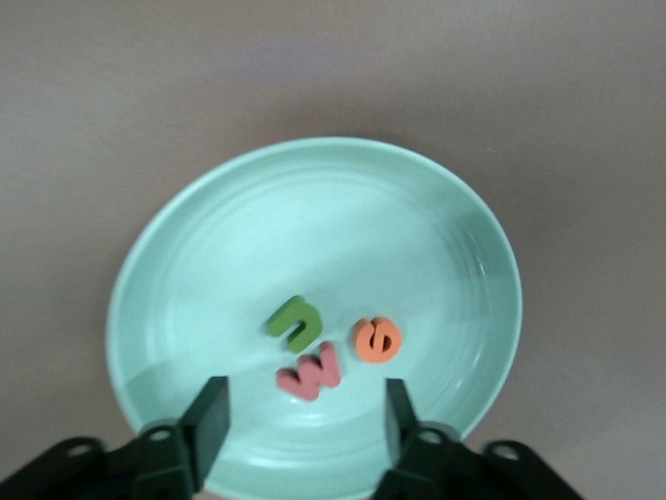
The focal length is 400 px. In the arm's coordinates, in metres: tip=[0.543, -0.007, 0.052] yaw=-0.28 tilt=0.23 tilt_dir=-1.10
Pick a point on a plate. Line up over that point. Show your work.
Plate: at (312, 230)
Going straight down, the gripper lands at: (299, 342)
Gap right in the image ≈ 0.009 m
Gap up in the image ≈ 0.059 m
Image right, in the arm's axes = (cos(yaw), sin(yaw)) = (cos(-0.28), sin(-0.28)) = (0.961, -0.276)
Image up, in the arm's axes = (-sin(yaw), cos(yaw)) = (0.276, 0.961)
Move = gap right * image right + gap up * image up = 0.009 * (0.961, -0.276) + 0.059 * (0.276, 0.961) = (0.025, 0.054) m
New position = tip + move = (0.543, -0.007) + (0.025, 0.054) = (0.568, 0.047) m
Length of the move = sqrt(0.025^2 + 0.054^2) = 0.060 m
Lined up before moving (within 0.02 m)? 0.060 >= 0.02, so no
